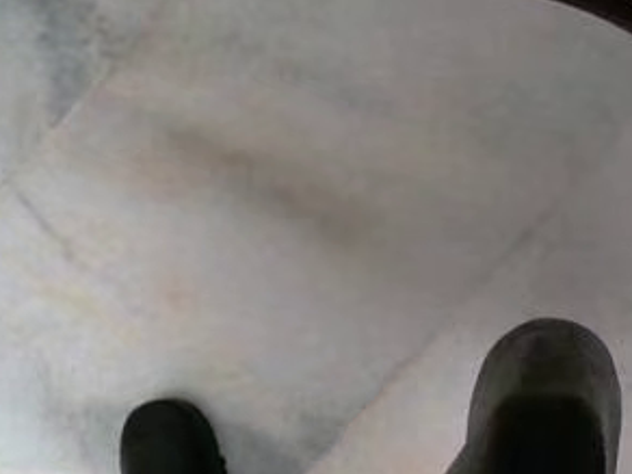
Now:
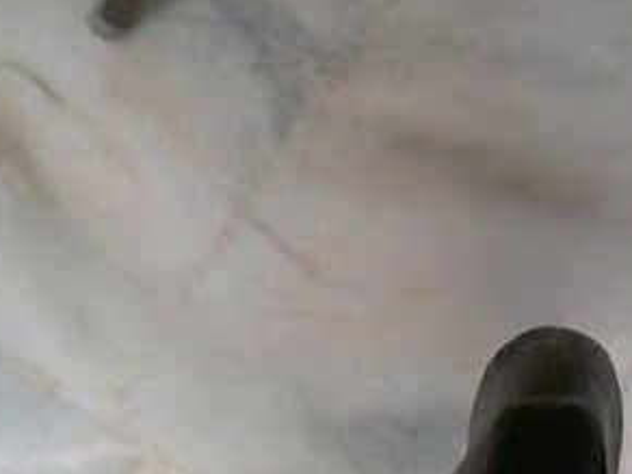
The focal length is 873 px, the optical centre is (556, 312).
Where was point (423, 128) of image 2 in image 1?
[198, 127]
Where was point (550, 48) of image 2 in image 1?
[336, 65]
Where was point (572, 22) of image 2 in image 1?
[361, 42]
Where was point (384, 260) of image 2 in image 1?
[140, 253]
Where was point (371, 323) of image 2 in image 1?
[119, 313]
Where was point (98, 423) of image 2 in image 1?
out of view
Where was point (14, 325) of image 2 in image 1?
out of view
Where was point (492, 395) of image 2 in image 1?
on the gripper
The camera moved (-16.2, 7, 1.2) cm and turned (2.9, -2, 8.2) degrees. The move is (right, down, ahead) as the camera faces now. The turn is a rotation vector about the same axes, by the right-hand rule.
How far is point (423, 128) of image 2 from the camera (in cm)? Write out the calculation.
Same point in image 1: (198, 127)
Lens distortion: small
With the camera's turn undone = (198, 127) rotated by (-2.9, 2, -8.2) degrees = (217, 224)
Shift in x = 217 - 423 = -206 px
Pixels from centre = 217 - 556 = -339 px
Depth = (focal length · move right - pixels from centre · move ahead) / shift = (873 · (-16.2) - (-339) · 1.2) / (-206) = (-14142.6 - (-406.8)) / (-206) = -13735.8 / (-206) = 66.7 cm
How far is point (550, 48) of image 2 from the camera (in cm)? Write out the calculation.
Same point in image 1: (336, 65)
Lens distortion: small
With the camera's turn undone = (336, 65) rotated by (-2.9, 2, -8.2) degrees = (341, 145)
Shift in x = 341 - 550 = -209 px
Pixels from centre = 341 - 556 = -215 px
Depth = (focal length · move right - pixels from centre · move ahead) / shift = (873 · (-16.2) - (-215) · 1.2) / (-209) = (-14142.6 - (-258)) / (-209) = -13884.6 / (-209) = 66.4 cm
